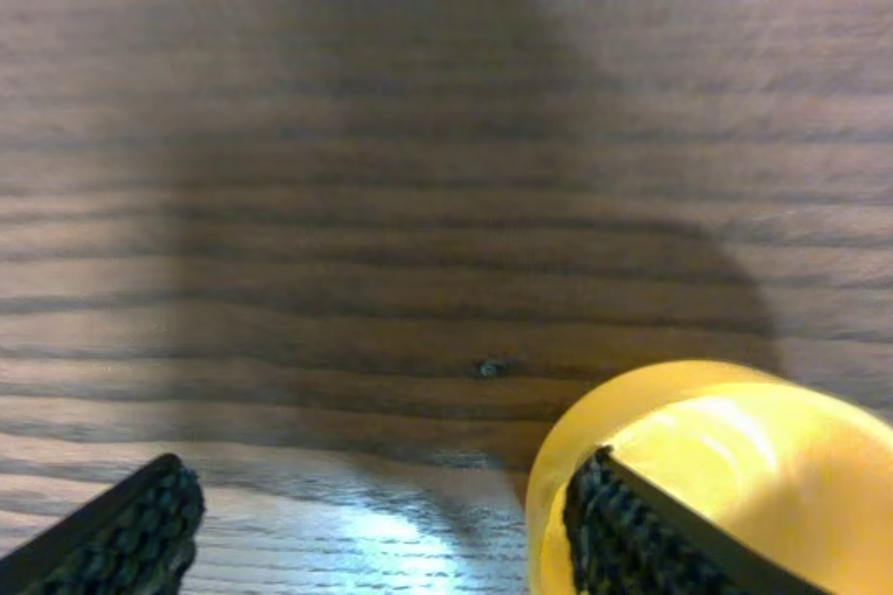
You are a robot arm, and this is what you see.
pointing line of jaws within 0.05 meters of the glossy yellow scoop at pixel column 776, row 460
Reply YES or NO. NO
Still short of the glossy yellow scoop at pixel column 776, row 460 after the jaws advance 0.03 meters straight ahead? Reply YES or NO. NO
